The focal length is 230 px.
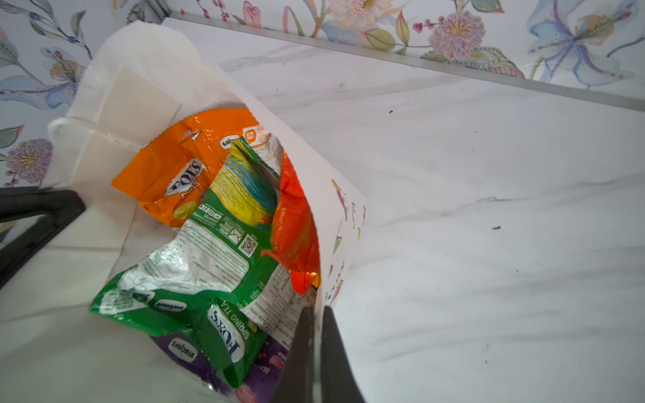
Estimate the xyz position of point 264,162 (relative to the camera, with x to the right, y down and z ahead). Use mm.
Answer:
(-38, -22, 171)

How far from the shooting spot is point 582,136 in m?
0.386

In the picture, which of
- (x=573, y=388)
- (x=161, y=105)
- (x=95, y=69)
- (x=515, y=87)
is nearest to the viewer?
(x=95, y=69)

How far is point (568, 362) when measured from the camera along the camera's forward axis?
310mm

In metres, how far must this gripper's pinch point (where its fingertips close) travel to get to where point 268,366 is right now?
0.101

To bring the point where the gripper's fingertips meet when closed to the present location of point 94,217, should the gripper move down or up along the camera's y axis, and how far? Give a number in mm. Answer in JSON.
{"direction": "up", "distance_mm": 35}

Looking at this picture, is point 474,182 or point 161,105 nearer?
point 161,105

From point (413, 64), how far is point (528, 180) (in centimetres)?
29.3

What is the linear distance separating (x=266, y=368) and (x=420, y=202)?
32.9cm

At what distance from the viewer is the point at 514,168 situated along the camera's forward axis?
1.266 feet

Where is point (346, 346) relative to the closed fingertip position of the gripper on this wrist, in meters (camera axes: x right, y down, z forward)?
(0.048, 0.168, 0.250)

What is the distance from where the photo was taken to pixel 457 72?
0.458m

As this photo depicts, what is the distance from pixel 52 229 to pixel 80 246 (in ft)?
0.088

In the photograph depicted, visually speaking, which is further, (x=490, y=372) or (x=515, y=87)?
(x=515, y=87)

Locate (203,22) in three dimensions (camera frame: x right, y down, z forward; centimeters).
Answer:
(-28.3, -40.4, 57.3)

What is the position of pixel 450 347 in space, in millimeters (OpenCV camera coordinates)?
(198, 211, 330)

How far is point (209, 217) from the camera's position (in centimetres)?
14.8

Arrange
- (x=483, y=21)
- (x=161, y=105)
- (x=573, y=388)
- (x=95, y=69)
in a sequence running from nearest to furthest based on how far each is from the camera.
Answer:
(x=95, y=69), (x=161, y=105), (x=573, y=388), (x=483, y=21)

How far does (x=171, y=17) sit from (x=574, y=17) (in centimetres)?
84.7

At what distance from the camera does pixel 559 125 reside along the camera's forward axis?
0.396 meters

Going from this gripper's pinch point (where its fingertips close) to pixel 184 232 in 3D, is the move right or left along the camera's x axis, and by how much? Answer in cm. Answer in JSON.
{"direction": "left", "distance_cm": 8.2}

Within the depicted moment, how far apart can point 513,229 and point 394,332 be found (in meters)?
0.245

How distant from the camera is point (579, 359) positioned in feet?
1.017

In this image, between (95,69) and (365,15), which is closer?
(95,69)

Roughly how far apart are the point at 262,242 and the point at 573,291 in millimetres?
462

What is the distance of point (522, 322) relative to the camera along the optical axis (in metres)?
0.328

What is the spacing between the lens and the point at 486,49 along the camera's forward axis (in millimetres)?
430
